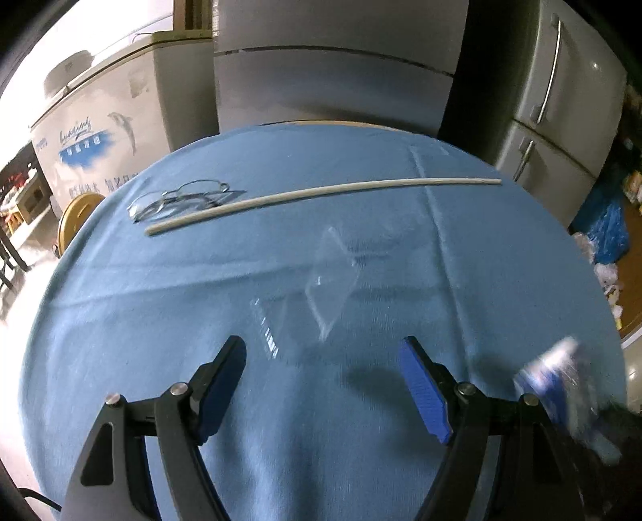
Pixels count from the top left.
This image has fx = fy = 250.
Does the surface at x=305, y=433 sit beyond the 2 inches mark from the camera?
Answer:
Yes
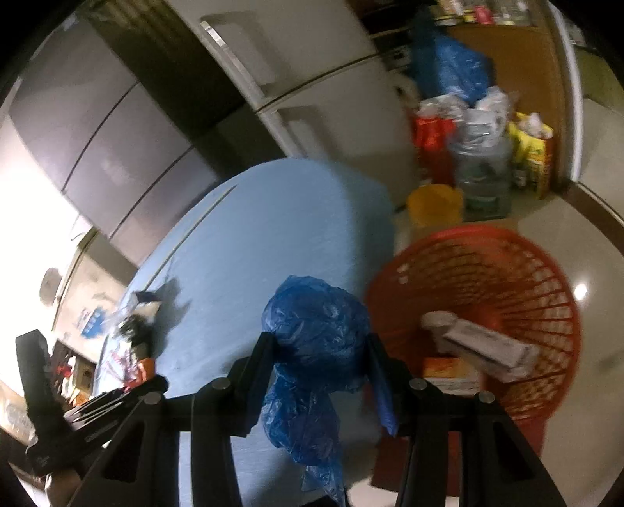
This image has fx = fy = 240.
Does the red basket at pixel x=507, y=257 sit beyond the 20 inches mark from the camera?
Answer:
No
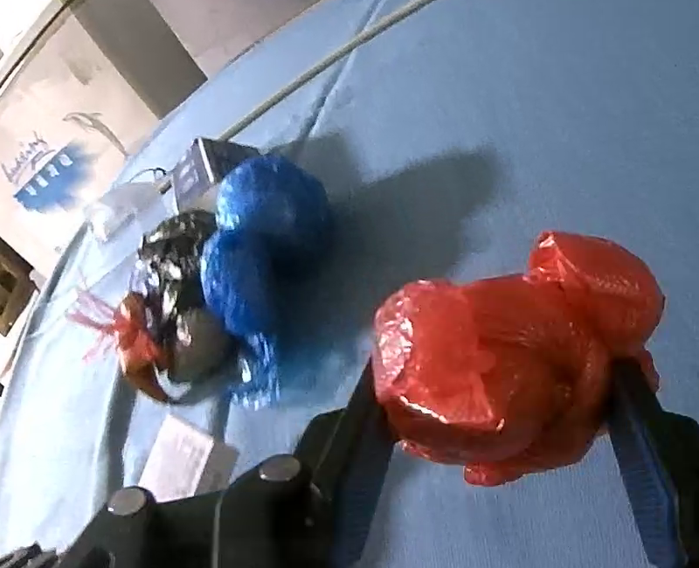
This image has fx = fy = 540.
Does the surface at x=91, y=35 sit beyond the 20 inches mark from the camera?
Answer:
Yes
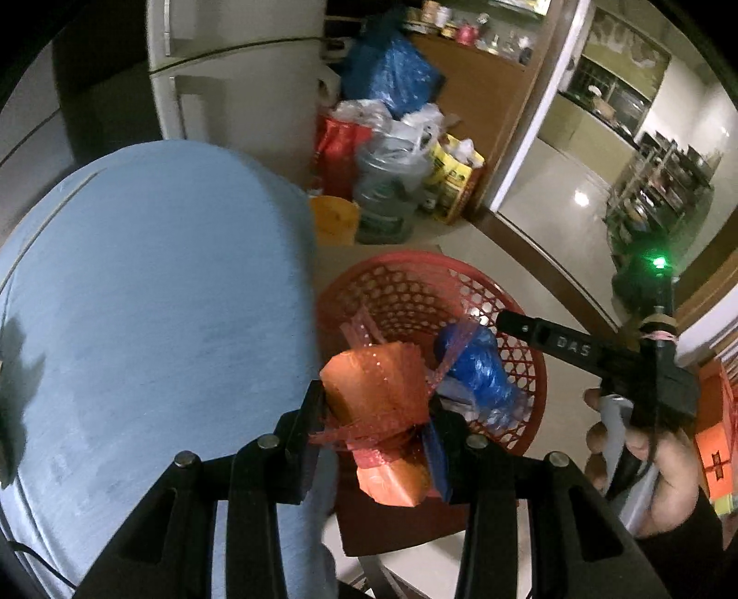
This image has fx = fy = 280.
Does the red basket at pixel x=530, y=373 sit beyond the 20 inches mark from the camera?
Answer:
No
